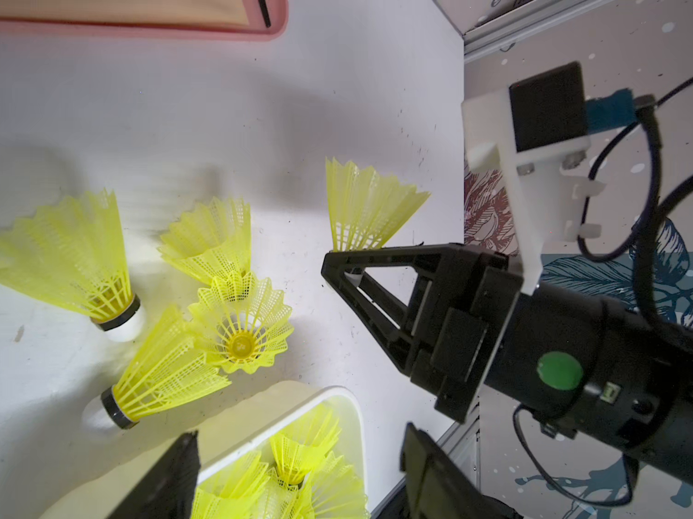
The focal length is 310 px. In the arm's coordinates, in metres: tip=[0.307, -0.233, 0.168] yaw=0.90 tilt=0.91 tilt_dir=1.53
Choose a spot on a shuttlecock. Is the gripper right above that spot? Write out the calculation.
Shuttlecock: at (56, 259)
Where the gripper would land: (163, 368)
Offset right in the image ≈ -0.048 m
Offset up in the image ≈ 0.055 m
Image right, in the arm's axes = (cos(yaw), sin(yaw)) = (cos(0.90), sin(0.90)) = (0.622, 0.783)
Image up, in the arm's axes = (-sin(yaw), cos(yaw)) = (-0.783, 0.622)
Move = offset right * image right + offset up * image up = -0.048 * (0.622, 0.783) + 0.055 * (-0.783, 0.622) = (-0.073, -0.003) m
Goal = tip + move = (0.307, -0.233) + (-0.073, -0.003) = (0.234, -0.236) m
Distance to move = sqrt((-0.073)^2 + (-0.003)^2) = 0.073 m
Lined up (within 0.02 m)? 0.073 >= 0.02, so no
